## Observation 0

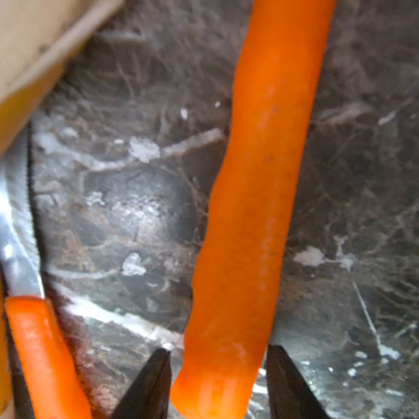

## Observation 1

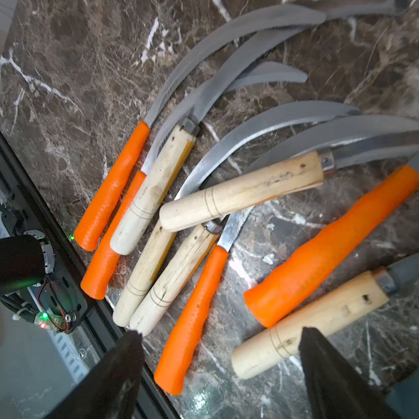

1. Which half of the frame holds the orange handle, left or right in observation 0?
left
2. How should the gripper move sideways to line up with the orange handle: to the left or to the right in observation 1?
right
